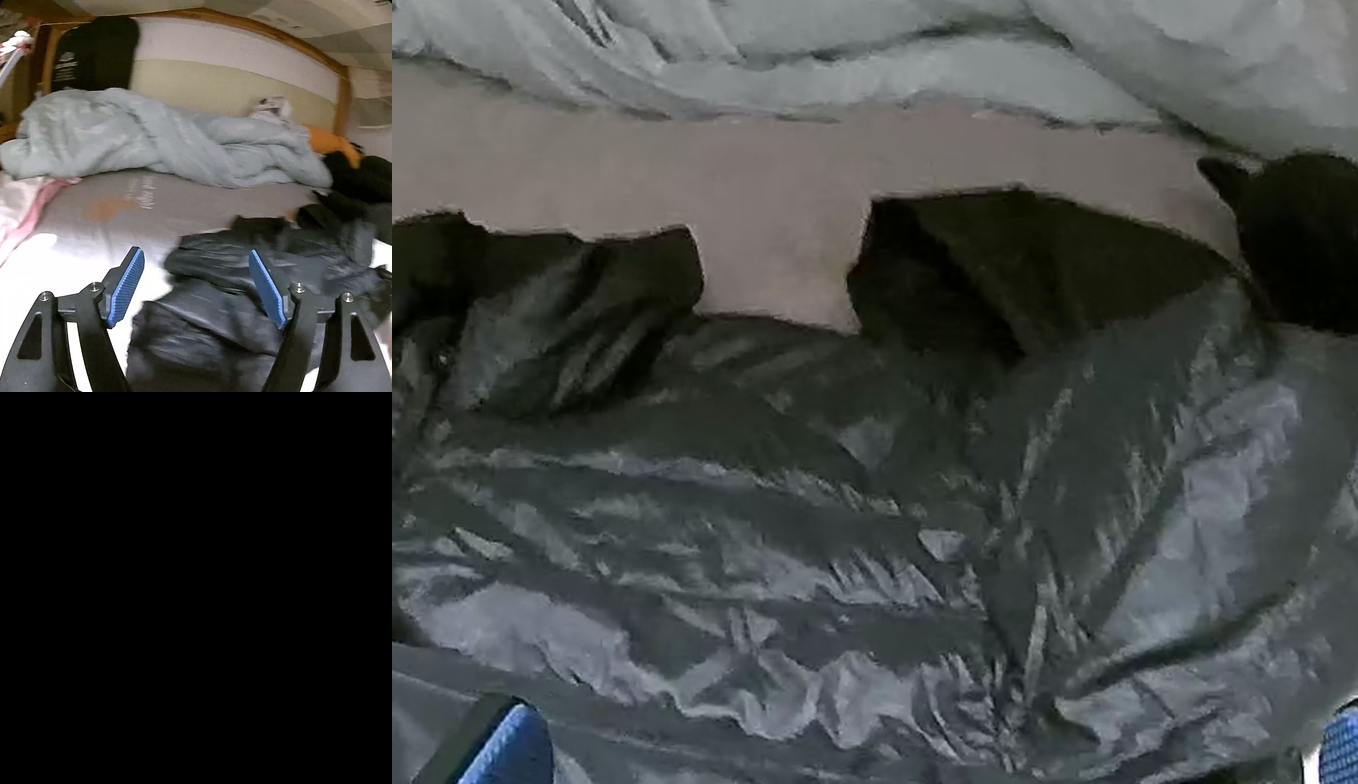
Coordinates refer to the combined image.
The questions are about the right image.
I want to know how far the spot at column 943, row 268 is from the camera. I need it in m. 0.400m or so.
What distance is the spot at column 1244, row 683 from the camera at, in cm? Depth: 20.5cm.
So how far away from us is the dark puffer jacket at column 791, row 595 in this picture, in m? Around 0.251m.
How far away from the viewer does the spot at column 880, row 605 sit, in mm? 250mm, roughly.
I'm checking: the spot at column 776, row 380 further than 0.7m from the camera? no
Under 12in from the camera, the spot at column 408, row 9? no
